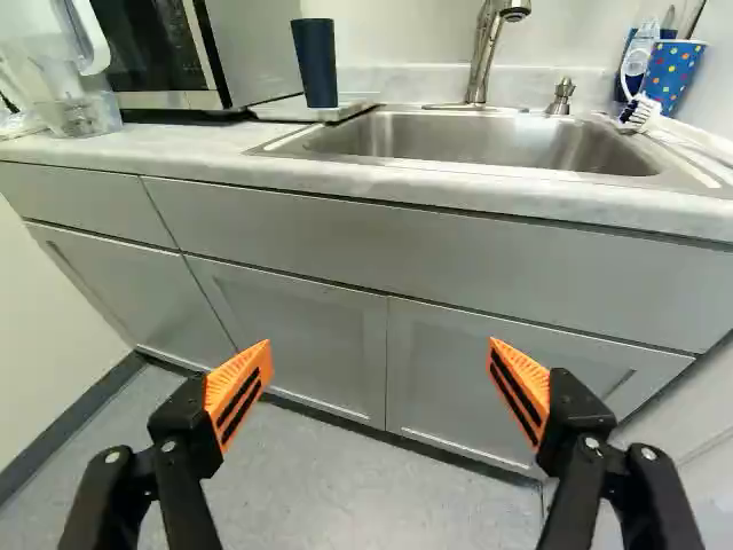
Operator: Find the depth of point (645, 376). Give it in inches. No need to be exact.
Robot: around 17 inches
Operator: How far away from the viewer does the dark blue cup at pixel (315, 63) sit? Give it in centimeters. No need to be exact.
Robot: around 56 centimeters
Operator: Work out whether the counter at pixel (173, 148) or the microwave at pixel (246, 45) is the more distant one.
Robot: the microwave
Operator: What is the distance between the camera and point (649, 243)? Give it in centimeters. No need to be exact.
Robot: around 30 centimeters
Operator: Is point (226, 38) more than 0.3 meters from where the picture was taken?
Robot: yes
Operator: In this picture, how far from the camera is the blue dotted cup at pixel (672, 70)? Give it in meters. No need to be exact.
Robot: around 0.49 meters
